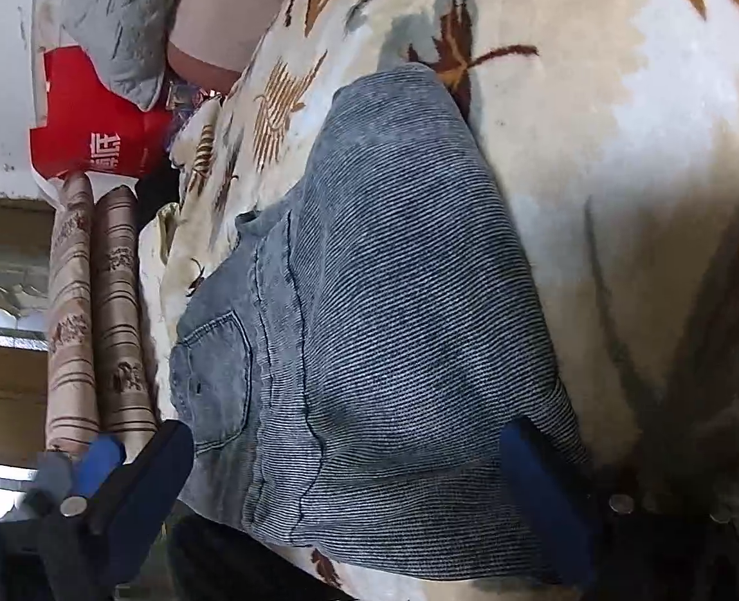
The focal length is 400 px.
Is the pants at [374, 331] further away from the camera than point [580, 134]? Answer yes or no.

Yes

Camera-to-red bag at [98, 130] range (cm)? Round it.

64 cm

Which is closer to the camera if you compare point [570, 212] and point [23, 287]?

Point [570, 212]

Compute the depth of point [283, 122] in camera coordinates. (Unit: cm) Round it.

33 cm

